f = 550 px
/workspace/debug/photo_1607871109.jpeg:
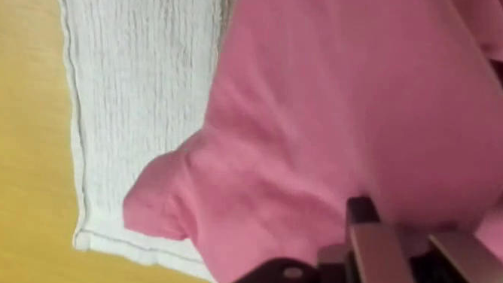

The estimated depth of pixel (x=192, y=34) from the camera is 341 mm.
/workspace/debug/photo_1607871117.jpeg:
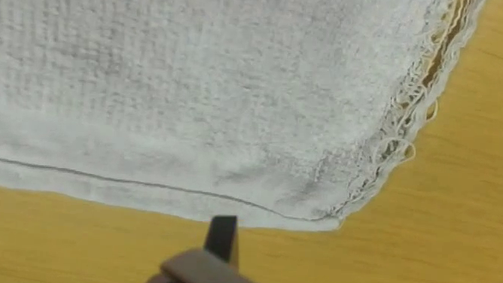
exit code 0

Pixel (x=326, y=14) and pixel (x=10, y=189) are 175 mm apart.
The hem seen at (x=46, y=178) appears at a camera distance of 274 mm.
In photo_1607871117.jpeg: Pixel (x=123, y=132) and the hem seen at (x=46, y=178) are 48 mm apart.
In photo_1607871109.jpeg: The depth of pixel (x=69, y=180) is 424 mm.
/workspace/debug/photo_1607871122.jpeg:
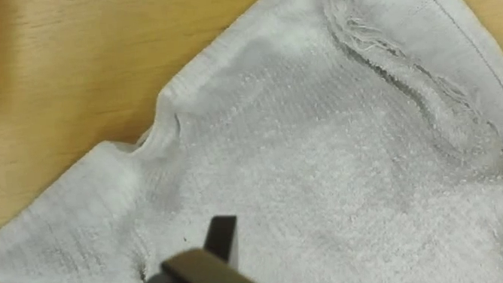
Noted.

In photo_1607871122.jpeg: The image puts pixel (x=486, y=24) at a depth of 365 mm.
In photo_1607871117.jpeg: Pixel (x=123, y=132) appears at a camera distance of 259 mm.
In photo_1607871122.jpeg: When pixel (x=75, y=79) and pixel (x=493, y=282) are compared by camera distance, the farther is pixel (x=75, y=79).
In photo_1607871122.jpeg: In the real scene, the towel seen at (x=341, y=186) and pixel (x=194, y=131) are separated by 113 mm, point to point.
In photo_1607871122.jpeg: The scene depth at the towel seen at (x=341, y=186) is 377 mm.
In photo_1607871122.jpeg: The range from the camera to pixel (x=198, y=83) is 402 mm.
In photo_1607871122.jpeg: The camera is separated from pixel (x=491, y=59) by 360 mm.
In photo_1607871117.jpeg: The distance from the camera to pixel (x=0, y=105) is 249 mm.
